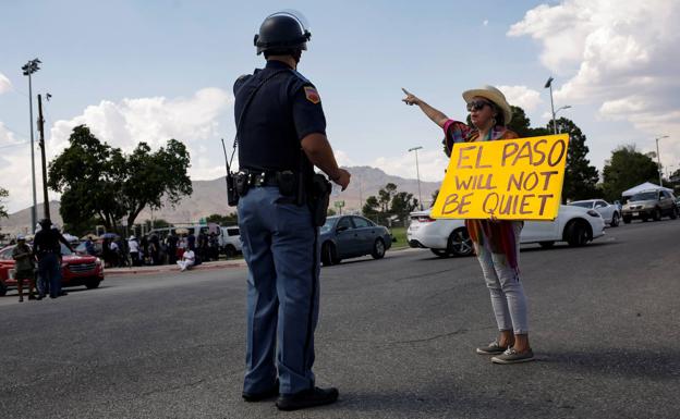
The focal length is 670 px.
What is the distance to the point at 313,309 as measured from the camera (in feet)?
12.4

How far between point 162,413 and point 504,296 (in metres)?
2.49

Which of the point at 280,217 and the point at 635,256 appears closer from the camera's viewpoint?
the point at 280,217

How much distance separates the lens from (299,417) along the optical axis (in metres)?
3.48

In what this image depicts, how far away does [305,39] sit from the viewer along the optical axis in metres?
3.91

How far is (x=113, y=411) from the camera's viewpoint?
3.81 meters

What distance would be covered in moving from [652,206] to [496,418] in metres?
40.3

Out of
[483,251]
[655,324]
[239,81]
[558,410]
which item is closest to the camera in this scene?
[558,410]

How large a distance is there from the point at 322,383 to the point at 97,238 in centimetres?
3824

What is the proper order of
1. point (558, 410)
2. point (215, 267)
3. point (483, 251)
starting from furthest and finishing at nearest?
point (215, 267)
point (483, 251)
point (558, 410)

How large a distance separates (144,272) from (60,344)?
21.8 metres

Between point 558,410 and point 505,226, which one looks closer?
point 558,410

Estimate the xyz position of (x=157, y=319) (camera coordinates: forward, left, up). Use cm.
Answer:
(802, 218, -131)

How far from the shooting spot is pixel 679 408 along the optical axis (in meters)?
3.33

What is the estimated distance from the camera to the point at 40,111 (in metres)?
40.7

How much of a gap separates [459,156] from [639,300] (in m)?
3.53

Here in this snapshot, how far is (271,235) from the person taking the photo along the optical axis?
3752 millimetres

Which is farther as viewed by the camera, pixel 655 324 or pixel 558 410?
pixel 655 324

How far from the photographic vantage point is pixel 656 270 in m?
10.6

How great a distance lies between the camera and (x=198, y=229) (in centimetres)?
4075

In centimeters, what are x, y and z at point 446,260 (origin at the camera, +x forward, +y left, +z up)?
(1628, -257, -124)

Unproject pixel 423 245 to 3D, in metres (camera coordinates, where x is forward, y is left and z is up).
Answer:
(17.80, -2.20, -0.95)

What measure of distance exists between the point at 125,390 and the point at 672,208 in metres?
42.8
